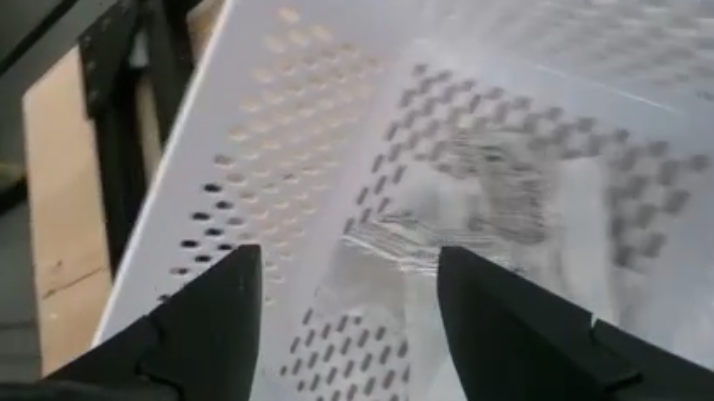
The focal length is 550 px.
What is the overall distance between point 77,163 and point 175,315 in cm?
33.0

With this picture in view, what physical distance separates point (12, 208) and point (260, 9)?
2.41 meters

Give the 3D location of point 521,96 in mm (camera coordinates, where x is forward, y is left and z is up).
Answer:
(203, -58, 38)

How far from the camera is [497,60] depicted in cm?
20.4

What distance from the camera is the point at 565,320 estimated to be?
0.250 feet

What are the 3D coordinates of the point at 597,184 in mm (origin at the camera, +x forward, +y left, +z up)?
(189, -78, 5)

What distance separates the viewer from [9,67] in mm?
2231

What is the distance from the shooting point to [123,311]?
18.4 cm

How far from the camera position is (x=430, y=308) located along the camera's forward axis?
21.4cm

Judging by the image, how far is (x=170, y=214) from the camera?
18.1cm

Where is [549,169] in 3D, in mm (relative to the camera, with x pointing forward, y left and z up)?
(197, -66, 11)

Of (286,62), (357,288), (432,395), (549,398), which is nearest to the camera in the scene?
(549,398)

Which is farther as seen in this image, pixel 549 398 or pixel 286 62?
pixel 286 62

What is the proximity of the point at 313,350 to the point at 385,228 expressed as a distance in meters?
0.06

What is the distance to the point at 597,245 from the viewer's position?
0.615 ft

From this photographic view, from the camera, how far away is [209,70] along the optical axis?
167 millimetres

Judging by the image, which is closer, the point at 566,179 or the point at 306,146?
the point at 566,179

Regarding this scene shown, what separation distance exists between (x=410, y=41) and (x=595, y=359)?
17.5 cm

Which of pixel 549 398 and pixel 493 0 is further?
pixel 493 0

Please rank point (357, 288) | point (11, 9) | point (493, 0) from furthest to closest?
point (11, 9) → point (357, 288) → point (493, 0)

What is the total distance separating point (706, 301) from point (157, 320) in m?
0.16

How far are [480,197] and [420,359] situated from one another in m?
0.07

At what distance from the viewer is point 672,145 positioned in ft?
0.59
